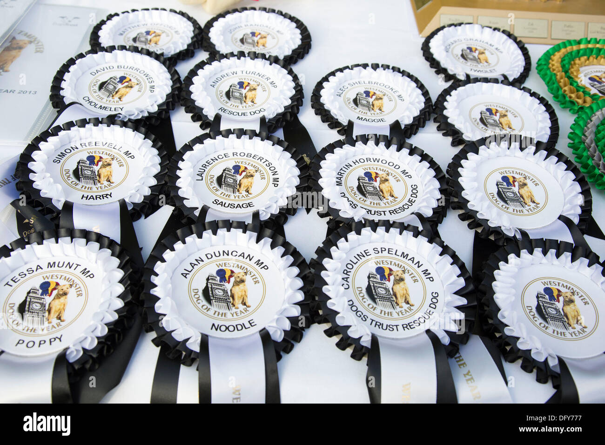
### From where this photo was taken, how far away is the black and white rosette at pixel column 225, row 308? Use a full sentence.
The distance from the camera to the black and white rosette at pixel column 225, row 308 is 0.439 m.

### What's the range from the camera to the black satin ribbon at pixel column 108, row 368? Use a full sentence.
The estimated depth of the black satin ribbon at pixel column 108, row 368 from the camera is 0.417 m.

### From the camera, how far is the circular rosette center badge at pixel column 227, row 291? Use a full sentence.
Relative to the camera, the circular rosette center badge at pixel column 227, row 291 sits at a depth of 0.447 m.

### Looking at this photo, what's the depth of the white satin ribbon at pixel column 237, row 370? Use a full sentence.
The depth at the white satin ribbon at pixel column 237, row 370 is 0.414 m.

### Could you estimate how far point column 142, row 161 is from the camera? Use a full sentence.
The z-distance from the camera to point column 142, row 161 is 0.528 m.

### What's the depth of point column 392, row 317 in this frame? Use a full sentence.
From where the picture was taken, point column 392, row 317 is about 0.445 m away.

